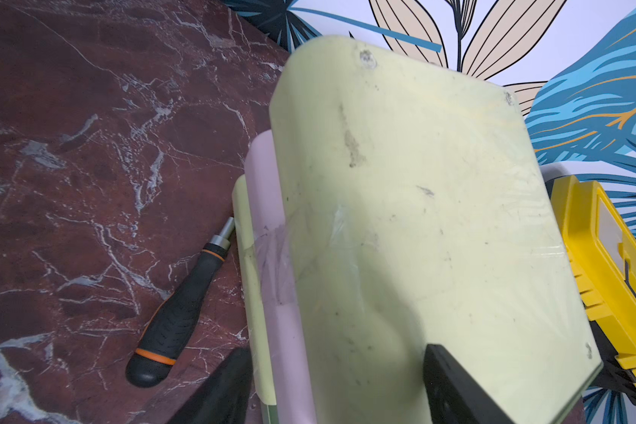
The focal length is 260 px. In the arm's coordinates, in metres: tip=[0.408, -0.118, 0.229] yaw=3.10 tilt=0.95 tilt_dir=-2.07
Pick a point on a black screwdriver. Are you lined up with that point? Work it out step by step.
Black screwdriver: at (181, 309)
Going straight down, the gripper lands at: (336, 356)
Gap right in the image ~ -0.048 m
Gap up in the image ~ 0.016 m
Image right, in the arm's axes = (cos(yaw), sin(yaw)) = (cos(3.10), sin(3.10)) = (-0.999, 0.042)
Image up, in the arm's axes = (-sin(yaw), cos(yaw)) = (-0.042, -0.999)
Move = gap right * image right + gap up * image up = -0.048 * (-0.999, 0.042) + 0.016 * (-0.042, -0.999) = (0.047, -0.018) m
Target = tip + move = (0.408, -0.118) + (0.047, -0.018) = (0.455, -0.136) m
Distance to move = sqrt(0.047**2 + (-0.018)**2) = 0.050 m
Lined up (within 0.02 m)? 0.050 >= 0.02, so no
